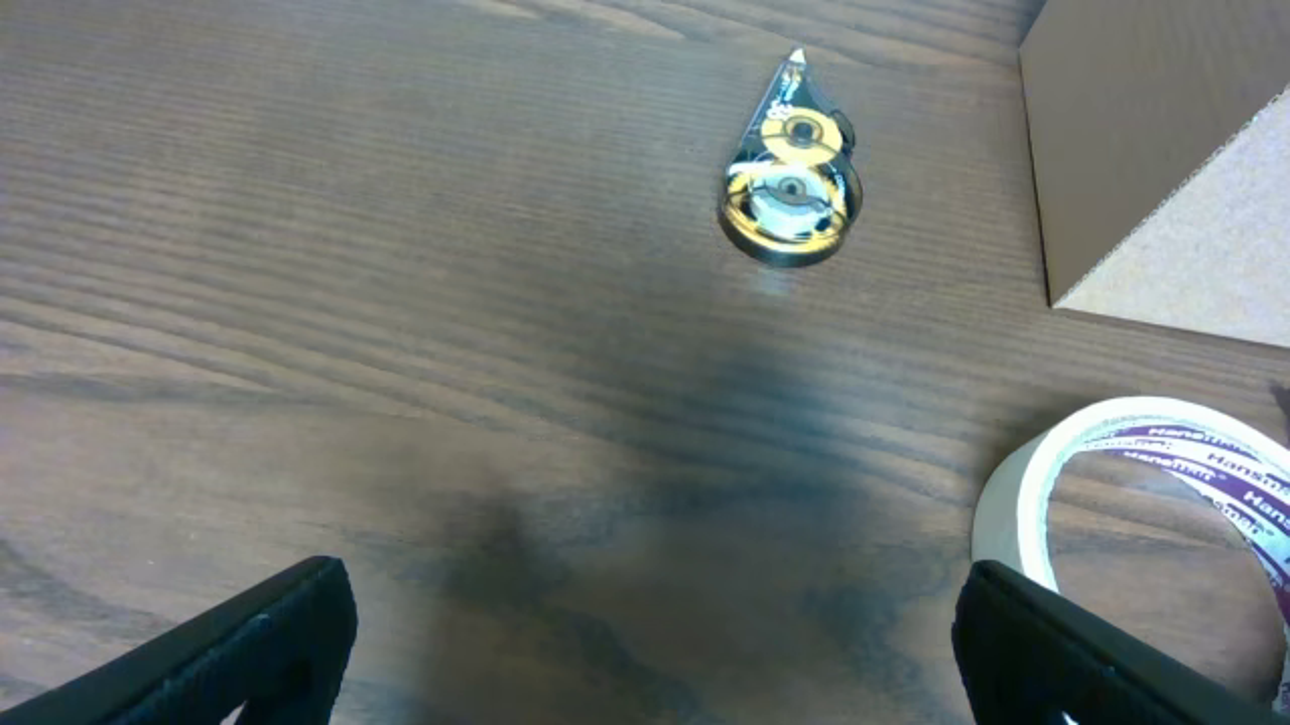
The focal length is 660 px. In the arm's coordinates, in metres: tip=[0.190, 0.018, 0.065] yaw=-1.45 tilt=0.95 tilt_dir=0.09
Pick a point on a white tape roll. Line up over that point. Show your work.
White tape roll: at (1202, 446)
Spot straight below the gripper: (632, 643)
Offset right in the image ~ 0.152 m
Offset up in the image ~ 0.048 m
Image right, in the arm's axes = (cos(yaw), sin(yaw)) = (cos(-1.45), sin(-1.45)) = (0.121, -0.993)
Image up, in the arm's axes = (-sin(yaw), cos(yaw)) = (0.993, 0.121)
Move = offset right * image right + offset up * image up = 0.152 * (0.121, -0.993) + 0.048 * (0.993, 0.121) = (0.066, -0.145) m
Goal = tip + move = (0.190, 0.018) + (0.066, -0.145) = (0.256, -0.127) m
Length of the move = sqrt(0.066**2 + (-0.145)**2) = 0.159 m
Already lined up (within 0.02 m)? 0.159 >= 0.02, so no
